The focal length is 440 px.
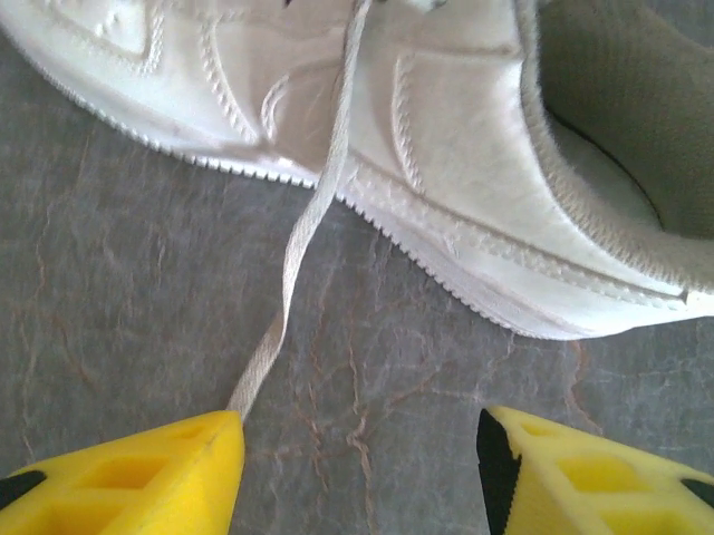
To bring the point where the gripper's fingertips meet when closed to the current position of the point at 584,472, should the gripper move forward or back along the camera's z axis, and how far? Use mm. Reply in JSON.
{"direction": "back", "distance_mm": 23}

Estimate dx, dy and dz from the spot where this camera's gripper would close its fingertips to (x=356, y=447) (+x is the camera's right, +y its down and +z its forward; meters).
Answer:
(0.001, 0.036, 0.079)

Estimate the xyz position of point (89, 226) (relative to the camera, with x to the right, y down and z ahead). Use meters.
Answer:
(-0.103, -0.016, 0.172)

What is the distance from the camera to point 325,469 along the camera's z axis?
0.557 ft

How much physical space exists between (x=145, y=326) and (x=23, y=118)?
9.8 centimetres

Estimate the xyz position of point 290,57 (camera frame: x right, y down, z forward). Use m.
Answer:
(-0.014, -0.050, 0.103)

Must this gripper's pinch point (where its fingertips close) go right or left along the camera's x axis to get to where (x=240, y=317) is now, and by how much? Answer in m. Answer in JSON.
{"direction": "left", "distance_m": 0.045}

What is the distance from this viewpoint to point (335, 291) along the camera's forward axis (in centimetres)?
18.0

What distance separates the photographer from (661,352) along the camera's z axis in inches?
7.68

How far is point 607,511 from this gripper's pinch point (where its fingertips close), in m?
0.05

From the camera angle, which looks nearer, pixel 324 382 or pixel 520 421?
pixel 520 421

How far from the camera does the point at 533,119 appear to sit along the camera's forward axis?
0.287 feet

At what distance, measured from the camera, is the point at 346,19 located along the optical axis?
9.3 centimetres

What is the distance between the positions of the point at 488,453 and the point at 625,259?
53 mm

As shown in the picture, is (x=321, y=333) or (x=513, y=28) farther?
(x=321, y=333)

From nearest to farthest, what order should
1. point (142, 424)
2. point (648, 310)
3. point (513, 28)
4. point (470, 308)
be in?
point (513, 28)
point (648, 310)
point (142, 424)
point (470, 308)

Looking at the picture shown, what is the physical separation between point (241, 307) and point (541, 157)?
125mm

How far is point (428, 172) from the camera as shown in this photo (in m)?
0.10

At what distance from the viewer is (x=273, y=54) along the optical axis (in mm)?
105

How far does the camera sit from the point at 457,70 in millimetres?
86

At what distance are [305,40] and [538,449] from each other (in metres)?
0.10

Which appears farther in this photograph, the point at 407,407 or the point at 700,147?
the point at 407,407

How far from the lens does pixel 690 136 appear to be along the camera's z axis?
0.12m

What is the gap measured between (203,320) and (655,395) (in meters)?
0.20

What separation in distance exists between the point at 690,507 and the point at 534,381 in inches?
5.36

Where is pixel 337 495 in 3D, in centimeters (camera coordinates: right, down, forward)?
(-0.5, 8.8, 16.9)

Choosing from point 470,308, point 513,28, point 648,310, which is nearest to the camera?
point 513,28
